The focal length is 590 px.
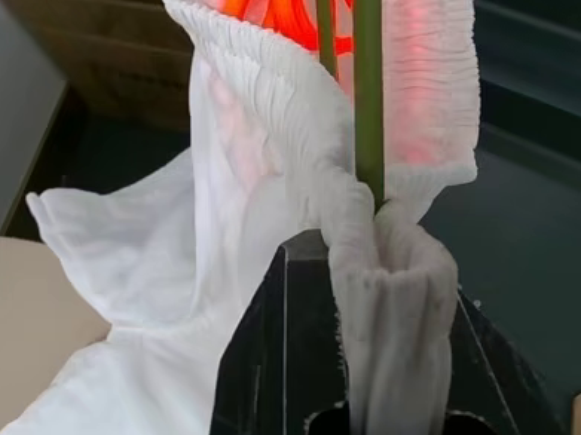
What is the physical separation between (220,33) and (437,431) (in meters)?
0.092

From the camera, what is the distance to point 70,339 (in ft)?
1.001

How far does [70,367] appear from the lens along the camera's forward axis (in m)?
0.296

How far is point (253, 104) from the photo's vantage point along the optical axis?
12.3cm

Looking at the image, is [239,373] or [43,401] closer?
[239,373]

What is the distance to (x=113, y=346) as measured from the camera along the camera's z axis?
0.298 m

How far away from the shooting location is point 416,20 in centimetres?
12.4

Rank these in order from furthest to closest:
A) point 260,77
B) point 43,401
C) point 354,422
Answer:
1. point 43,401
2. point 260,77
3. point 354,422

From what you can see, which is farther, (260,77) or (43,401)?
(43,401)

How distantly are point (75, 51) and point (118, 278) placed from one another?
83.3 cm

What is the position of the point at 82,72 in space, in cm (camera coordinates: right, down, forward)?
(-38.5, -27.1, 109.3)

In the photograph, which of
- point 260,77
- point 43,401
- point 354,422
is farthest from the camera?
point 43,401

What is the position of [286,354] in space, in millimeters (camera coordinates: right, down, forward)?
(0, 15, 64)

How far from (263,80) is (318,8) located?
3.5cm

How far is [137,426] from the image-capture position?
277 mm

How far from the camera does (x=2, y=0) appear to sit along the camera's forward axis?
94.3cm

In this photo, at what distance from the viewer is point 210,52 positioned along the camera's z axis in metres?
0.129

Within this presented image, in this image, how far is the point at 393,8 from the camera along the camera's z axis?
0.409 feet

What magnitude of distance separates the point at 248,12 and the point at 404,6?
4.3 cm

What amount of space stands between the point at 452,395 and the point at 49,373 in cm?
28.1

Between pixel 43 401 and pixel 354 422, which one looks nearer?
pixel 354 422

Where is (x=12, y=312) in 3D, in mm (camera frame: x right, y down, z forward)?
(-150, 52, 319)
